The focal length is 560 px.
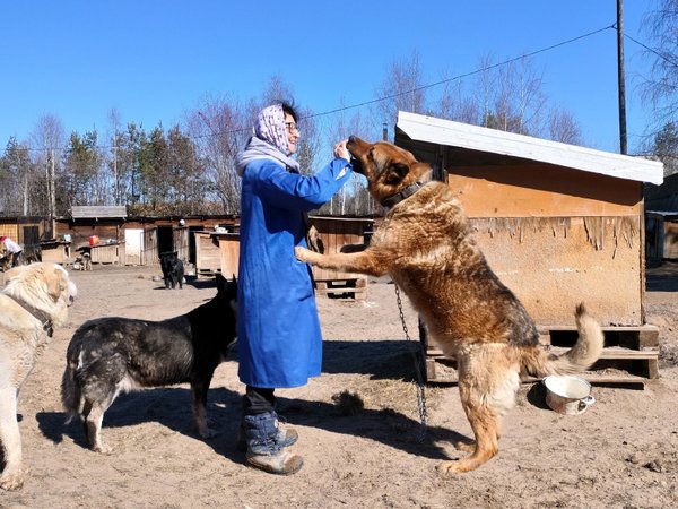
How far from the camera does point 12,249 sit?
2455cm

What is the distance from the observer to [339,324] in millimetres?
11000

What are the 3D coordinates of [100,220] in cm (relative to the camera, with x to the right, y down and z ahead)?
(-1576, -227, 3678)

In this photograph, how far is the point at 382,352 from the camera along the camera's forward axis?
7.77 metres

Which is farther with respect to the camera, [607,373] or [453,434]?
[607,373]

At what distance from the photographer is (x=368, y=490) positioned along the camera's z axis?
375cm

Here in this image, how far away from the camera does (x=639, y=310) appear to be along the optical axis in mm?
5906

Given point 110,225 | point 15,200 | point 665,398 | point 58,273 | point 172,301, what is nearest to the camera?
point 58,273

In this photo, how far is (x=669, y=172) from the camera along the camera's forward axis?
39.9m

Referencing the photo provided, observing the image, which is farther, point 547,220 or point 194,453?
point 547,220

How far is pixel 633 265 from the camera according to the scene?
5.89 meters

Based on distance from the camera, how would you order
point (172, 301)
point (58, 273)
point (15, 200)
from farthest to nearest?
point (15, 200) → point (172, 301) → point (58, 273)

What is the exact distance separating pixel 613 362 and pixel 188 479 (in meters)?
4.46

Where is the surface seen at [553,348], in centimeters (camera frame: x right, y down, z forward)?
(230, 101, 599)

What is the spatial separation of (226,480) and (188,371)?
1309mm

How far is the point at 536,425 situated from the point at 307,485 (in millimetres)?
2262

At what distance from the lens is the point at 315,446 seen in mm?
4551

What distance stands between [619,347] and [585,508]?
9.58 feet

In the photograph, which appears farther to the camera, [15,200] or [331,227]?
[15,200]

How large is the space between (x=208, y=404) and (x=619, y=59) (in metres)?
20.7

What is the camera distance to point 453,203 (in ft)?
13.8

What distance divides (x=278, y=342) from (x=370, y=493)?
3.84 ft

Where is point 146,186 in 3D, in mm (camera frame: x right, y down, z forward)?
(-19789, -7022, 57281)
